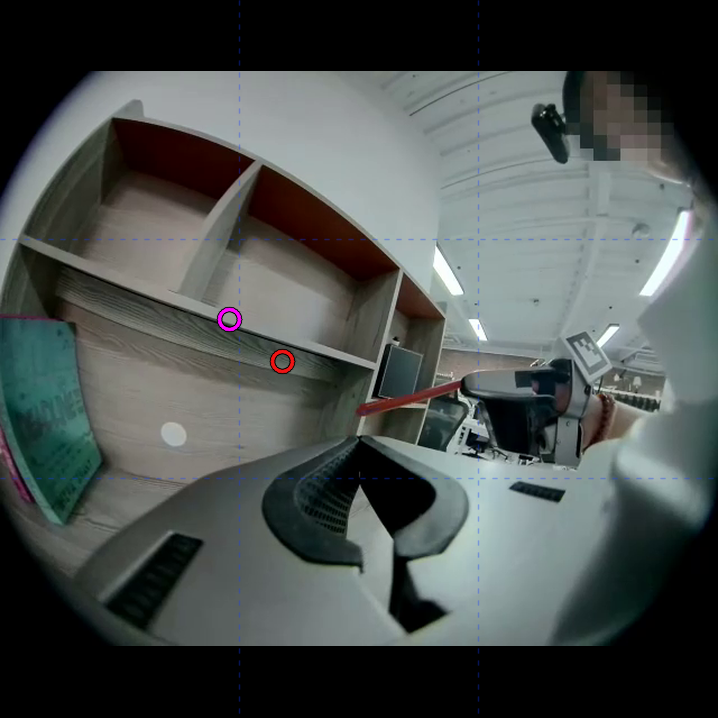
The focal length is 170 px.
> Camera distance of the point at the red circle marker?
31.0 cm
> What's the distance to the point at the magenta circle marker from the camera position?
15.5 cm
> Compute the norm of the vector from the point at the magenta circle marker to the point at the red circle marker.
16.3 cm
